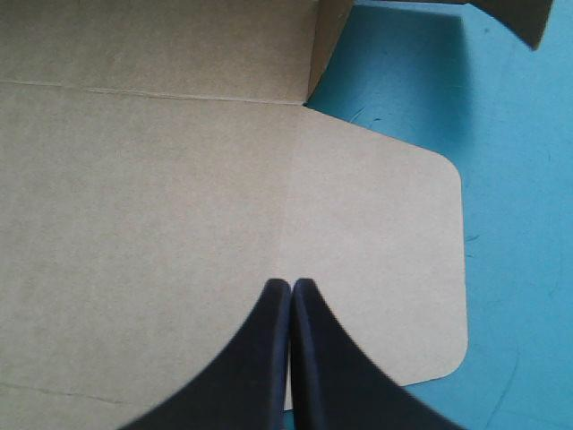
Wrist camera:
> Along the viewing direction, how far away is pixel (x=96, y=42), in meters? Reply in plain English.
Pixel (x=96, y=42) lies at roughly 0.310 meters from the camera.
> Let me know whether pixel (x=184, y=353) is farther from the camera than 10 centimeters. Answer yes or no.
yes
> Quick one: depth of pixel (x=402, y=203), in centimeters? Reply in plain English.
The z-distance from the camera to pixel (x=402, y=203) is 25.2 centimeters.
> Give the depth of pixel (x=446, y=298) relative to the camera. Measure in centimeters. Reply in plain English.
The estimated depth of pixel (x=446, y=298) from the camera is 22.8 centimeters.
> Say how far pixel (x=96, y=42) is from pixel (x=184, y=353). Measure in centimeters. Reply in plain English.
Taking depth into account, pixel (x=96, y=42) and pixel (x=184, y=353) are 22.1 centimeters apart.
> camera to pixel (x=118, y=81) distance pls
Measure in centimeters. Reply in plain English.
In camera coordinates, pixel (x=118, y=81) has a depth of 29.5 centimeters.
